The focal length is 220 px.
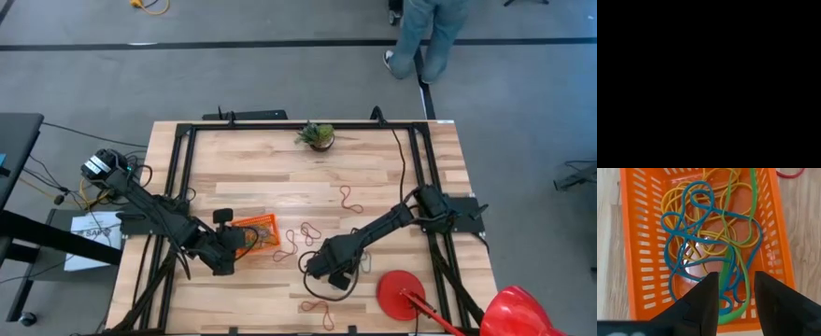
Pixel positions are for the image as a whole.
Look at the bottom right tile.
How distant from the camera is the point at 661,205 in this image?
0.665 feet

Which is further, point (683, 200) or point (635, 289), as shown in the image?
point (683, 200)

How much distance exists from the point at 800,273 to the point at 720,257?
71 mm

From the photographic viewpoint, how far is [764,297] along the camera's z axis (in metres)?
0.09

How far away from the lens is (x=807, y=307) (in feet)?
0.22

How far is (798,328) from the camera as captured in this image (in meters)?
0.06

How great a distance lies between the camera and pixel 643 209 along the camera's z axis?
182mm

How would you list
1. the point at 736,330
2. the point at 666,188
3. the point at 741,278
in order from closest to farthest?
the point at 736,330, the point at 741,278, the point at 666,188

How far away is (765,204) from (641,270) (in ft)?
0.36

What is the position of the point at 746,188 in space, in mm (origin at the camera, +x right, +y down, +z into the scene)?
(35, -60, 200)

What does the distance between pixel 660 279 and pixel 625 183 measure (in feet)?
0.27

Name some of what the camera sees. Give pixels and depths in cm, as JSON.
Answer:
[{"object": "bin", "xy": [636, 229], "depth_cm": 16.8}]

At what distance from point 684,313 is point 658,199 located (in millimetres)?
162

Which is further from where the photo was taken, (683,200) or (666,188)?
(666,188)

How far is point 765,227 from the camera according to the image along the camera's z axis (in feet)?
0.58

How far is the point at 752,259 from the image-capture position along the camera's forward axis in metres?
0.19

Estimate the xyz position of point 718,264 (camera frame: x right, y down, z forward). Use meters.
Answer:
(0.009, 0.011, 0.199)

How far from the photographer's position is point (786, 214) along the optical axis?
0.19m
